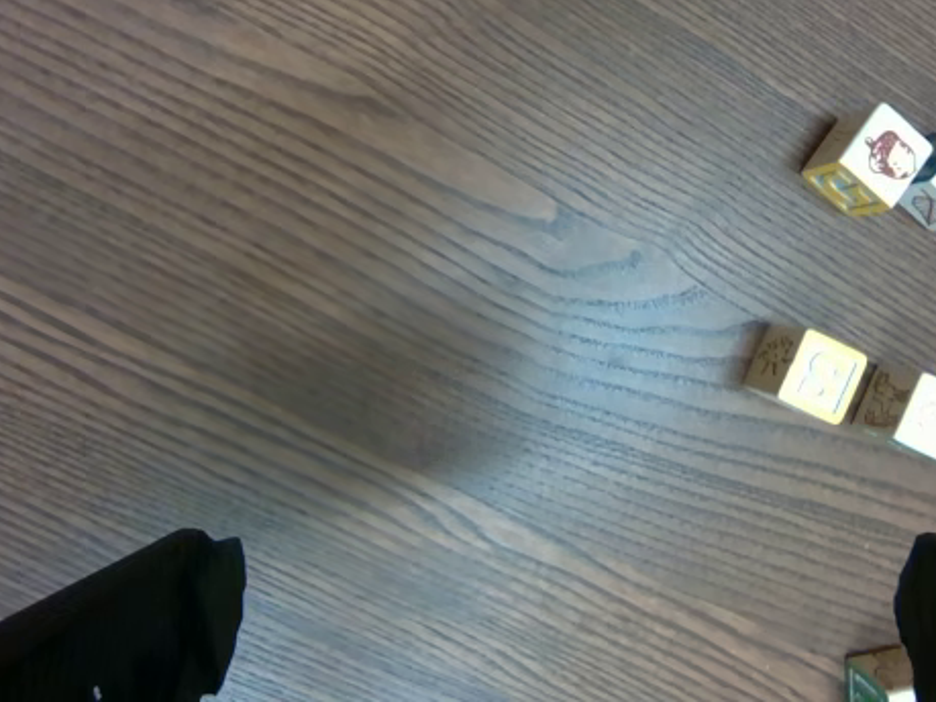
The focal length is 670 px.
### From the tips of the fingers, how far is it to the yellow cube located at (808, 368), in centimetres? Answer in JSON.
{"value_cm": 19.7}

